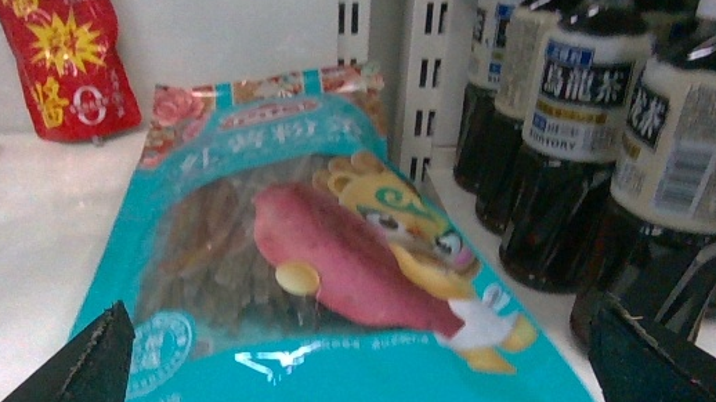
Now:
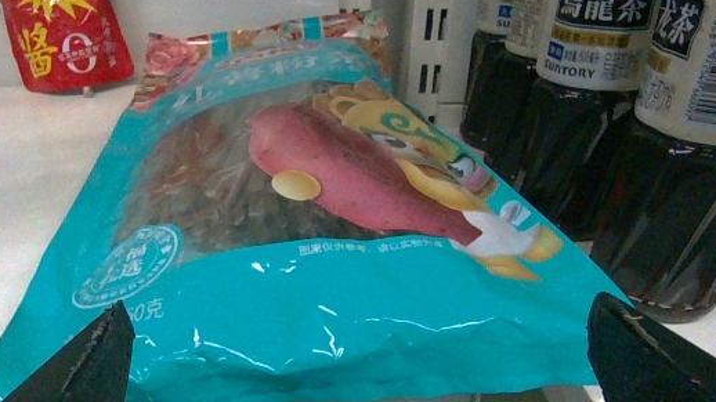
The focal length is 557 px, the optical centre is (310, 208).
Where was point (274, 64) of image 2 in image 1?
[276, 128]
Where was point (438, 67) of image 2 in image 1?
[433, 112]
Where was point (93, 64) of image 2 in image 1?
[103, 115]
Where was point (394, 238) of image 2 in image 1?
[385, 333]
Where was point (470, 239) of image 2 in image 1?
[454, 331]
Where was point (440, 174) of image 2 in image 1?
[429, 259]
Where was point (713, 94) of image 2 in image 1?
[677, 187]
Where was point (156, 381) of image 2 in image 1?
out of view
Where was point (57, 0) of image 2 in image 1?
[68, 56]
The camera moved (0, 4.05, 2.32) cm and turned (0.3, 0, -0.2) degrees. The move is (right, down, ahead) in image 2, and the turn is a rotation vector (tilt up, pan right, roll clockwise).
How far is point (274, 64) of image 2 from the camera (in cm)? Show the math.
In image 1: (276, 128)
Lens distortion: small
Corrected for the turn = (276, 128) rotated by (-0.3, 0, 0.2) degrees = (276, 131)
Parallax in y = 131 - 64 = 67 px
Pixels from centre = 131 - 208 = -77 px
Depth = (focal length × move down - pixels from centre × move ahead) / parallax = (557 × 4.05 - (-77) × 2.32) / 67 = (2255.85 - (-178.64)) / 67 = 2434.49 / 67 = 36.3 cm
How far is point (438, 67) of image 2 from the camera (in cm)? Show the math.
In image 1: (433, 112)
Lens distortion: small
Corrected for the turn = (433, 112) rotated by (-0.3, 0, 0.2) degrees = (433, 115)
Parallax in y = 115 - 67 = 48 px
Pixels from centre = 115 - 208 = -93 px
Depth = (focal length × move down - pixels from centre × move ahead) / parallax = (557 × 4.05 - (-93) × 2.32) / 48 = (2255.85 - (-215.76)) / 48 = 2471.61 / 48 = 51.5 cm
